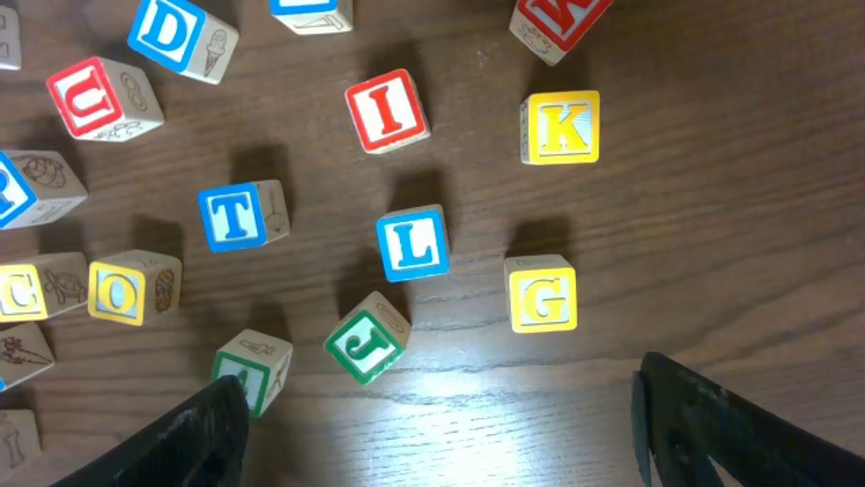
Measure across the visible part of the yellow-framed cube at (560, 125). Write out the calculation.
Actual span: about 3.0 cm
Endpoints: (560, 92), (560, 164)
Span in pixels = 164 - 92 = 72 px
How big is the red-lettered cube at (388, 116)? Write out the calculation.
Actual span: about 3.1 cm
Endpoints: (375, 78), (399, 146)
Span in pixels = sqrt((399 - 375)^2 + (146 - 78)^2) = 72 px
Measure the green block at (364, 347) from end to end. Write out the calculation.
Actual span: about 2.9 cm
Endpoints: (343, 326), (385, 368)
Span in pixels = sqrt((385 - 343)^2 + (368 - 326)^2) = 59 px
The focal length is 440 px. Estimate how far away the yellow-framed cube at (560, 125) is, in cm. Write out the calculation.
Distance = focal length * actual span / span in pixels = 440 * 3.0 / 72 = 18.3 cm
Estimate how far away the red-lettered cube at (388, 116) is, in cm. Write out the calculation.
Distance = focal length * actual span / span in pixels = 440 * 3.1 / 72 = 18.9 cm
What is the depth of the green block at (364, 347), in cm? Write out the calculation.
Distance = focal length * actual span / span in pixels = 440 * 2.9 / 59 = 21.6 cm
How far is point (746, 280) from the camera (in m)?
0.22
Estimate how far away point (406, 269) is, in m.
0.21
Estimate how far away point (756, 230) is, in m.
0.22
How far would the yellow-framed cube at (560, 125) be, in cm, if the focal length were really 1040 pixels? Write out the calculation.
Distance = focal length * actual span / span in pixels = 1040 * 3.0 / 72 = 43.3 cm
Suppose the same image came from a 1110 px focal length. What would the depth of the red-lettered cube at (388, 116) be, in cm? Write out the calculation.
Distance = focal length * actual span / span in pixels = 1110 * 3.1 / 72 = 47.8 cm
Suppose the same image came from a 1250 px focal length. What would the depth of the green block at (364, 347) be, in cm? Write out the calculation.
Distance = focal length * actual span / span in pixels = 1250 * 2.9 / 59 = 61.4 cm
